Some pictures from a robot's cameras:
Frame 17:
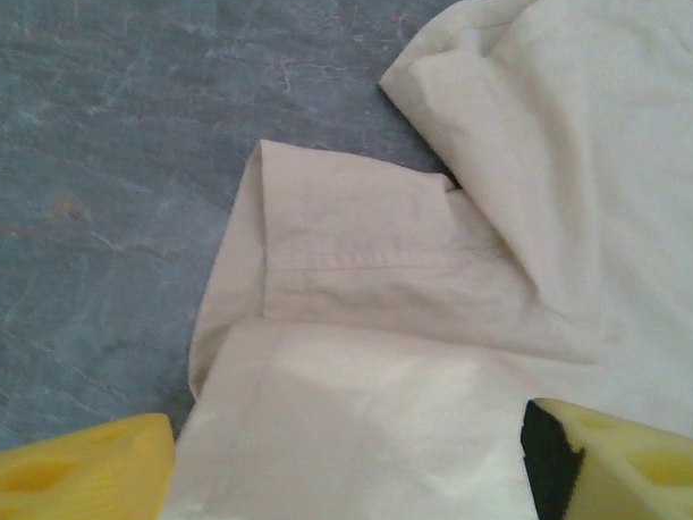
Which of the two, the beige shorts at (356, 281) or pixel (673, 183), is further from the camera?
pixel (673, 183)
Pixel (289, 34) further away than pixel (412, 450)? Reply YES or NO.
YES.
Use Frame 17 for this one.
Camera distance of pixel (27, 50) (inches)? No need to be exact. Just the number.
9
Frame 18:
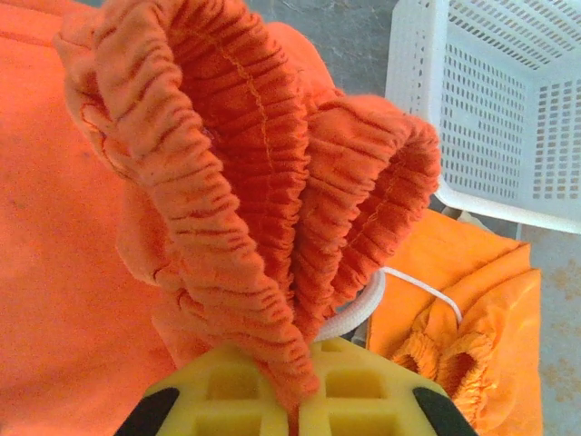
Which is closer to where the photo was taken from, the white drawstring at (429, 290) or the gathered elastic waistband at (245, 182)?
gathered elastic waistband
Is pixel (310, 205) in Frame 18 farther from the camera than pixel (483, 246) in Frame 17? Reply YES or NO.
NO.
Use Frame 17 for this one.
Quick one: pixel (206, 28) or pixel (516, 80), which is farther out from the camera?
pixel (516, 80)
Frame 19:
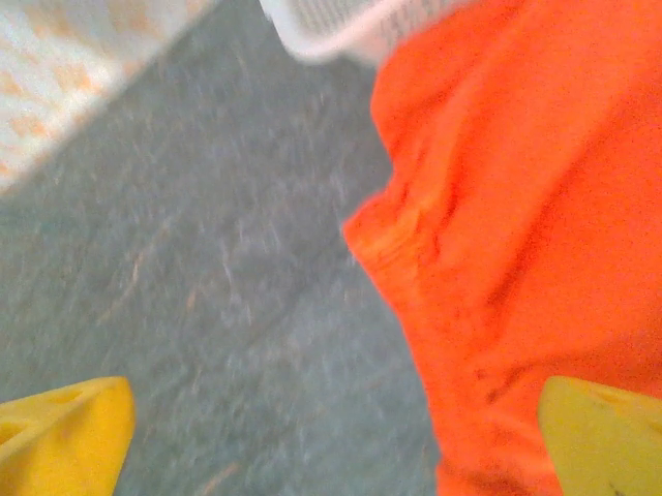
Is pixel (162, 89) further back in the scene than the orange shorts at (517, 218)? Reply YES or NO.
YES.
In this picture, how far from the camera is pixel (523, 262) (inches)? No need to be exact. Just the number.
7
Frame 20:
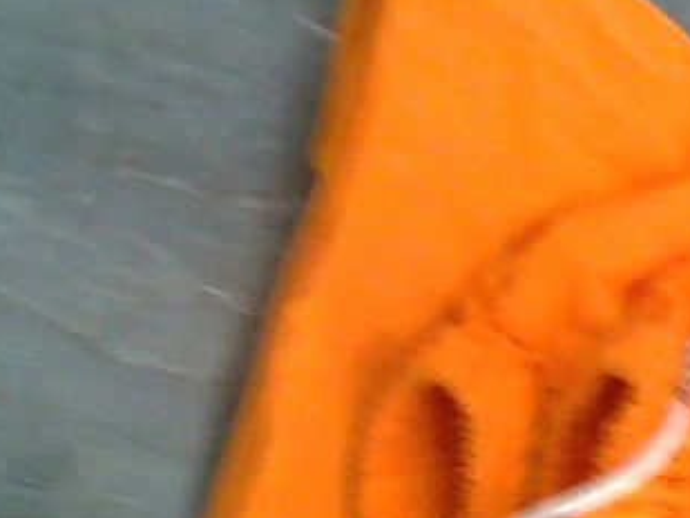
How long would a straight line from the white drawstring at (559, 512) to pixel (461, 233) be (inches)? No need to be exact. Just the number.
3
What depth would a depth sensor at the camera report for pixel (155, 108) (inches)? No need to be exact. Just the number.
9
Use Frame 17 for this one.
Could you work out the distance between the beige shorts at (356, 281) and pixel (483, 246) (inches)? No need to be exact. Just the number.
3
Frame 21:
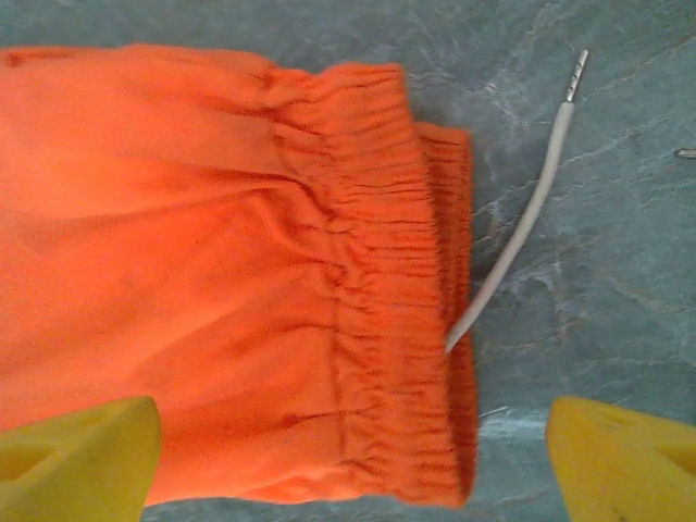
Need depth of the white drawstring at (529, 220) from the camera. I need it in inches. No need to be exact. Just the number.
6
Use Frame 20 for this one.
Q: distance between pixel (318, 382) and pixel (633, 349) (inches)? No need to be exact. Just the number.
3
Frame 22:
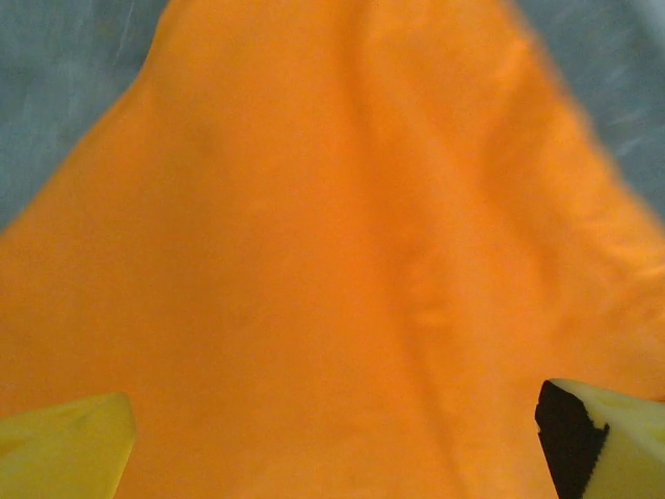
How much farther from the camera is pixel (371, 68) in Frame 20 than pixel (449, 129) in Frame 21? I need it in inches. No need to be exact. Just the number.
3
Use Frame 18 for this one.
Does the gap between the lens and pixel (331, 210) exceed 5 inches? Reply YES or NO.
NO.
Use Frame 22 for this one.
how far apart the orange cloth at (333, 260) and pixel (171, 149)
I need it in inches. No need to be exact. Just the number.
3
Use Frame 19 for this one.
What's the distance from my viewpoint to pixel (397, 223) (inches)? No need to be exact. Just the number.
8
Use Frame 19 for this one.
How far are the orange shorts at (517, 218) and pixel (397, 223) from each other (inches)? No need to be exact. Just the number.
2
